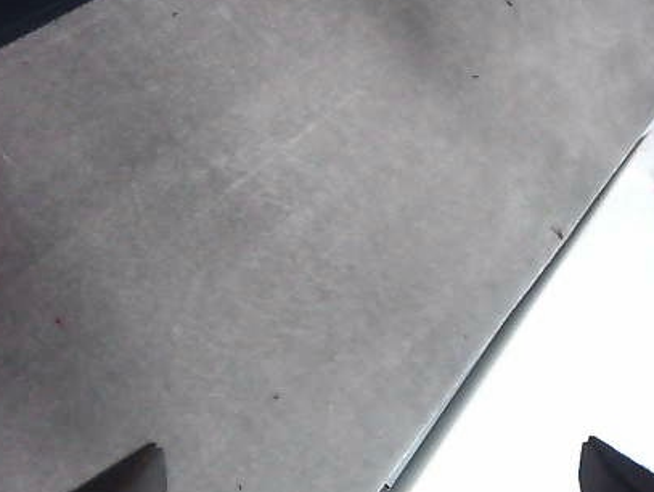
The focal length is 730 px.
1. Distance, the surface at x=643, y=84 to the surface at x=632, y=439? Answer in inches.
Approx. 10.3 in
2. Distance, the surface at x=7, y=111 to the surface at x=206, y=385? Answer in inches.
Approx. 5.4 in
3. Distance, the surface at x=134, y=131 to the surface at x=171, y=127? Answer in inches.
Approx. 0.7 in
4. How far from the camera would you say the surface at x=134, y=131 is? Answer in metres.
Approx. 0.333 m
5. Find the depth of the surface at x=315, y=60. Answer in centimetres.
Approx. 39.3 cm
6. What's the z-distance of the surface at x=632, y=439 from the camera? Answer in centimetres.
Approx. 39.0 cm
